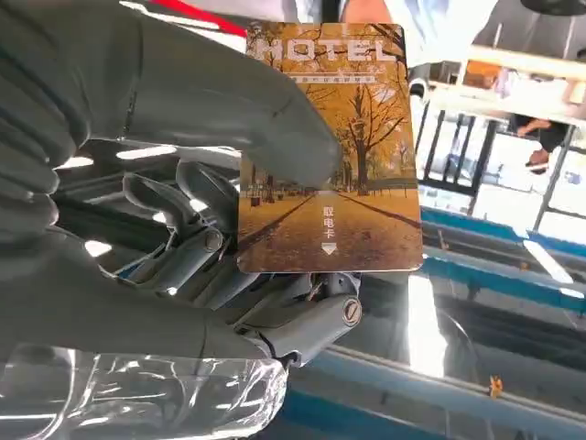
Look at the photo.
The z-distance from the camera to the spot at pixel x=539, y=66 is 223.2 centimetres.
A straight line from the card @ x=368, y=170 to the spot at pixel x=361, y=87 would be 2.7 centimetres long.
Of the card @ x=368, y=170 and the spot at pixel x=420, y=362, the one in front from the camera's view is the card @ x=368, y=170.
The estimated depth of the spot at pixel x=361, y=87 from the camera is 12.3 centimetres.
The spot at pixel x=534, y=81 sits 255.3 centimetres from the camera.
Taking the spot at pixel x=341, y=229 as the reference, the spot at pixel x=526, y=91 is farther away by 247.0 centimetres.
